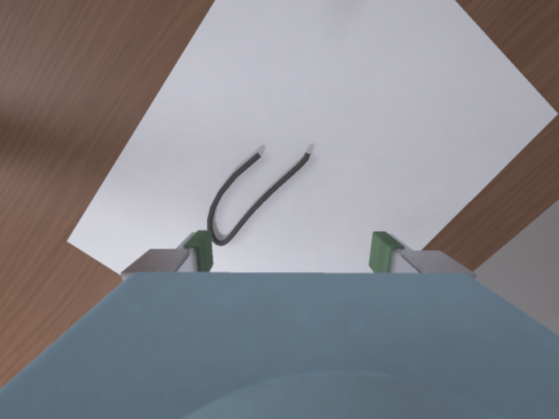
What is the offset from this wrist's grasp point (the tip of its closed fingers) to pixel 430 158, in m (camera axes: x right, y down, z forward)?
(0.152, -0.081, 0.091)

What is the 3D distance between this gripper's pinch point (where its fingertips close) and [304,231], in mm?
111

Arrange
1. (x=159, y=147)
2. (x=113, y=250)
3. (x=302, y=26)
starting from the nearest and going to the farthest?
(x=302, y=26) → (x=159, y=147) → (x=113, y=250)

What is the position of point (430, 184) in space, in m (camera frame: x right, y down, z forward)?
(0.165, -0.027, 0.254)

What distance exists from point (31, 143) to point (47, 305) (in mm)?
197

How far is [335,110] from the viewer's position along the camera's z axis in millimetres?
236

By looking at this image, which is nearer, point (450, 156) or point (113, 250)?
point (450, 156)

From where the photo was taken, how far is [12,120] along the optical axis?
0.24 metres

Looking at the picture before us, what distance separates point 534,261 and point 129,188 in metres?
1.45

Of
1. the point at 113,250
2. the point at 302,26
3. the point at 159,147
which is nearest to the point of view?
the point at 302,26

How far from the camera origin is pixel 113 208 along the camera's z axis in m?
0.26

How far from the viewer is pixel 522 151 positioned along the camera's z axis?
9.71 inches

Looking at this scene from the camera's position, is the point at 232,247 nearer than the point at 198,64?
No

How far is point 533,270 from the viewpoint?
986 millimetres

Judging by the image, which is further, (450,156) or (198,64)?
(450,156)

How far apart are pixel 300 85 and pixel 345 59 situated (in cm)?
4.9

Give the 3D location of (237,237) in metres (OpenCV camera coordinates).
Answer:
(-0.049, 0.033, 0.268)

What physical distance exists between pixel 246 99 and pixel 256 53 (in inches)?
1.67

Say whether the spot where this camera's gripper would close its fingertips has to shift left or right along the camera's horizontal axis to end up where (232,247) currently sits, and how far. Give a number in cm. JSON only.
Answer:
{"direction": "left", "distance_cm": 6.3}

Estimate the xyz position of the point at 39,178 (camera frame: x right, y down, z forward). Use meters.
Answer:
(-0.259, -0.034, 0.251)

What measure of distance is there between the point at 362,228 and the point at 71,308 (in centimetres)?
36.9

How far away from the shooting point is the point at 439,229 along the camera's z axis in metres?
0.27

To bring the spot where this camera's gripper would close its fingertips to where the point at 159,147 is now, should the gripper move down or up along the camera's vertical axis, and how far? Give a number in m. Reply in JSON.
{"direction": "up", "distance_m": 0.092}

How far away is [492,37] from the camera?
22.1cm

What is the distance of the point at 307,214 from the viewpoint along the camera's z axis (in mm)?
262

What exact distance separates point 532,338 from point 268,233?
221 millimetres

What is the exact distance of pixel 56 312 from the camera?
11.45 inches
